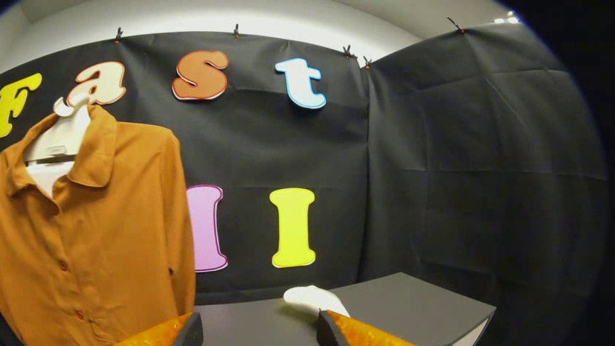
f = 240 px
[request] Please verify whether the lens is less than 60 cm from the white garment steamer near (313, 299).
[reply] yes
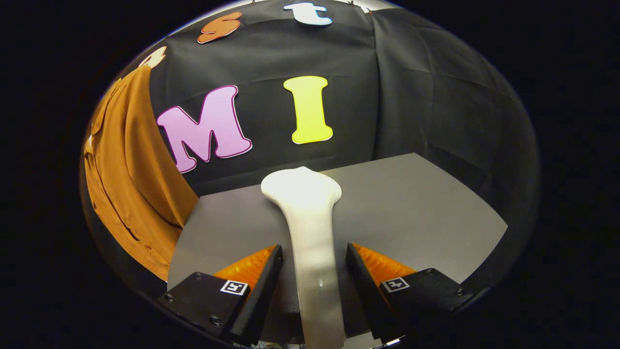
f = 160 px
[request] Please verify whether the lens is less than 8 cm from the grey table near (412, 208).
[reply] no
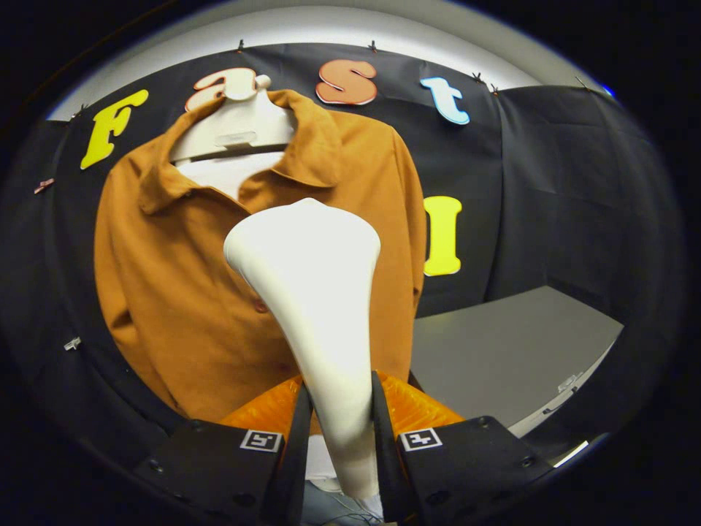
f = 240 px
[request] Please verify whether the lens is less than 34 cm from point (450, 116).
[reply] no
